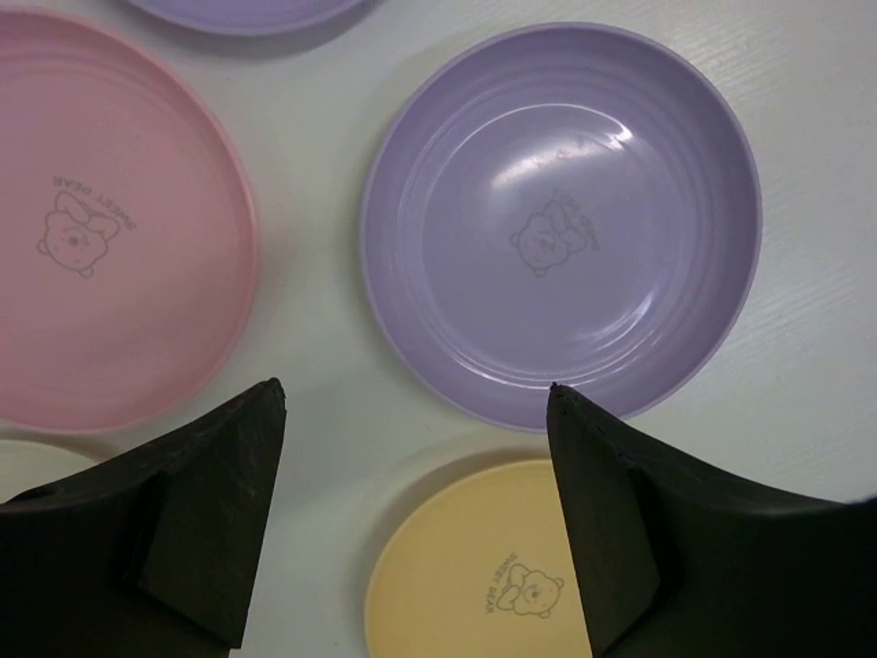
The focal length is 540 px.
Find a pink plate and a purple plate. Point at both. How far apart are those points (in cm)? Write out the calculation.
Pink plate: pixel (129, 246), depth ~ 27.4 cm
Purple plate: pixel (562, 204), depth ~ 28.1 cm
Offset across the image ~ 22.5 cm
Depth offset = 28.1 - 27.4 = 0.7 cm
Distance = sqrt(offset across the image**2 + depth offset**2) = sqrt(22.5**2 + 0.7**2) = 22.5 cm
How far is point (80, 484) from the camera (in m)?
0.079
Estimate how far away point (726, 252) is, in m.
0.280
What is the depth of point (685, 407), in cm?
30.9
